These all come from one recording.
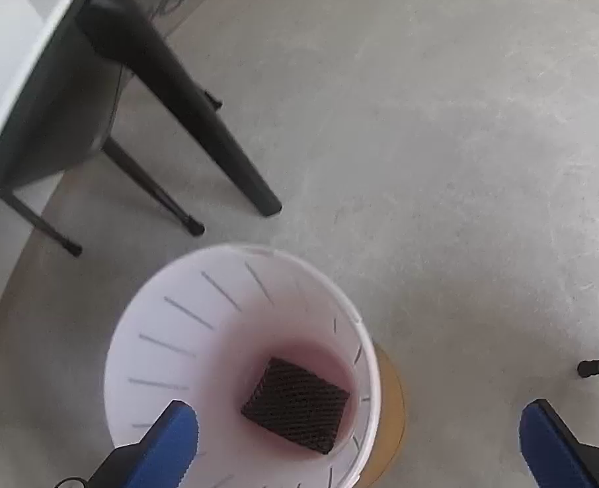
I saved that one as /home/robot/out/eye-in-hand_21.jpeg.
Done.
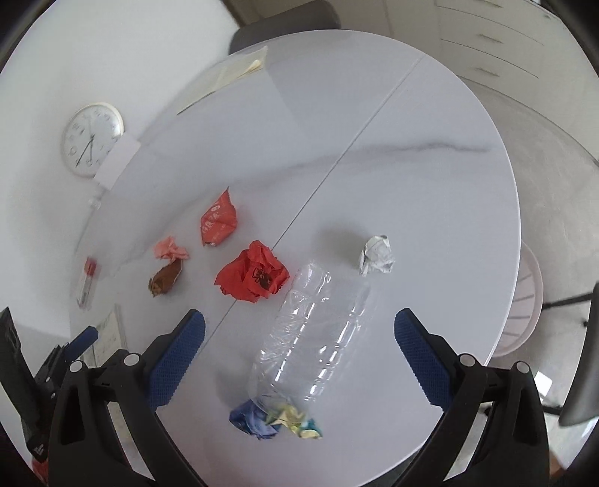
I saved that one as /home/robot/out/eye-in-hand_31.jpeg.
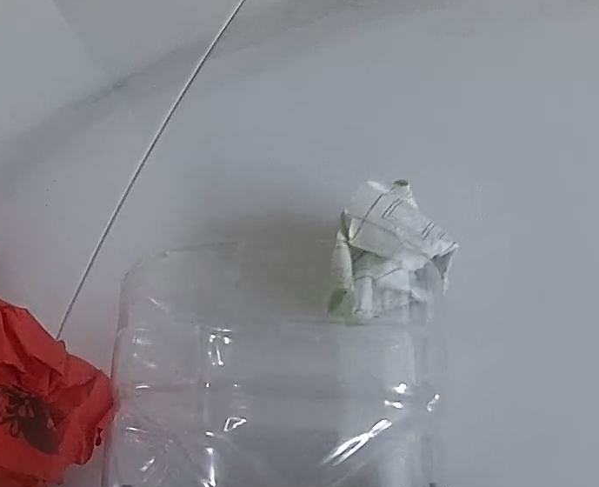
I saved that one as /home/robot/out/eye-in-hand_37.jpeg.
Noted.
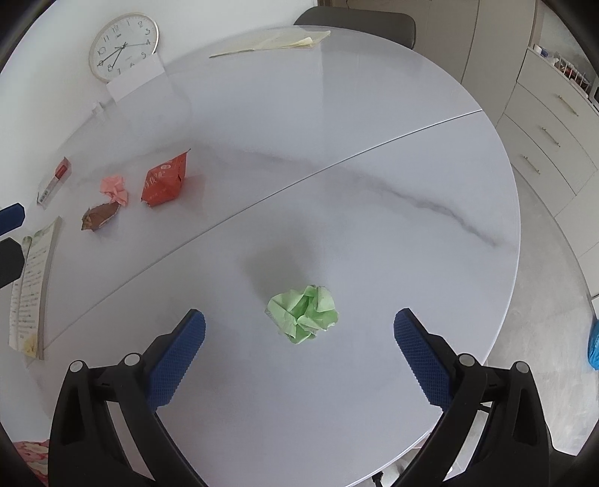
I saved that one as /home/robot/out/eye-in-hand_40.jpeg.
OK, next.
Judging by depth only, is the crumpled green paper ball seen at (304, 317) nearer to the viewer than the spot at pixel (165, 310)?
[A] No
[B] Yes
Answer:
[B] Yes
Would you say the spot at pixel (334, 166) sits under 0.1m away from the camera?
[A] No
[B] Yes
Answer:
[A] No
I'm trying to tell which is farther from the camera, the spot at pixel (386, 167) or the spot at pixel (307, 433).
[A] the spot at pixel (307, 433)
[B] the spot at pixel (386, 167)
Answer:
[B] the spot at pixel (386, 167)
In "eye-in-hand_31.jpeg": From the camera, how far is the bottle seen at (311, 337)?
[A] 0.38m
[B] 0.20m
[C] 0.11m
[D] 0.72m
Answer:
[B] 0.20m
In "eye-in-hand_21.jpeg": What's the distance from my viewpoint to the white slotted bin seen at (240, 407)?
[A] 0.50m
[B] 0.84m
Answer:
[A] 0.50m
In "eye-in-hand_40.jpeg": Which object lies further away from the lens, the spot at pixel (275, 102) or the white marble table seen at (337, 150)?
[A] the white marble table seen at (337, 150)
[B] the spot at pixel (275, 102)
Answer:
[B] the spot at pixel (275, 102)
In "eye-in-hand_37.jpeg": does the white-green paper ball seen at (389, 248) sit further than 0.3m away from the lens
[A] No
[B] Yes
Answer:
[A] No
